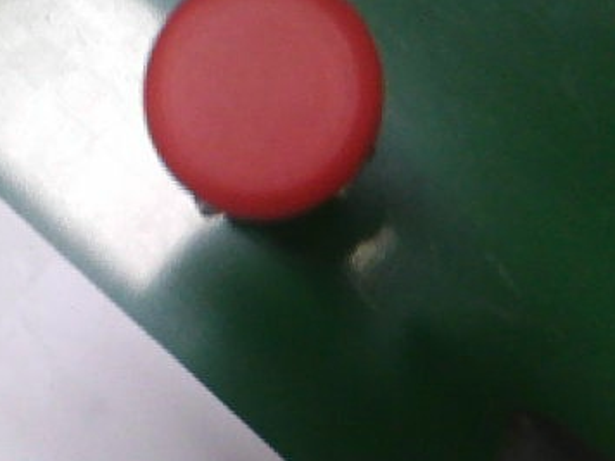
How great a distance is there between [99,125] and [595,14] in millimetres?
118

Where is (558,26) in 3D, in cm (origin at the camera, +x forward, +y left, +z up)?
(20.6, -5.7, 4.7)

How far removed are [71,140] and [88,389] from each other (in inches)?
4.10

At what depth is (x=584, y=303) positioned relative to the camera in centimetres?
20.7

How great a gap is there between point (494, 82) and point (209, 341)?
9.1 centimetres

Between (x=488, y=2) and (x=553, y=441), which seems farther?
(x=488, y=2)

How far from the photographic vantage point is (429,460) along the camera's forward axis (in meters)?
0.21

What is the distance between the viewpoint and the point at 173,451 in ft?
0.91

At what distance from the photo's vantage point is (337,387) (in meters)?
0.21

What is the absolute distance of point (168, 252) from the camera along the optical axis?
20.7 cm

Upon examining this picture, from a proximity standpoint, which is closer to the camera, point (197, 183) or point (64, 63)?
point (197, 183)

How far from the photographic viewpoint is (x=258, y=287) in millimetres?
207

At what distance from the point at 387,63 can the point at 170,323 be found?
82 millimetres

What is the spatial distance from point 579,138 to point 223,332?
9.4cm

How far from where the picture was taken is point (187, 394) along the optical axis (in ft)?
0.91

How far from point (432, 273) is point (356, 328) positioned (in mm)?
22

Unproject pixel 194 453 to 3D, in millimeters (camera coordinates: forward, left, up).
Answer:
(277, 37, -74)

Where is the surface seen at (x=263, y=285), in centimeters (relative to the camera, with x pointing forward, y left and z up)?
(20.7, 1.1, -1.3)

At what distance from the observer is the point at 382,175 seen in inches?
8.14

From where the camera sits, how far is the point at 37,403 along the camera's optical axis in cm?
27.7

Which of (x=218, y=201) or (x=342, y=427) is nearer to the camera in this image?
(x=218, y=201)
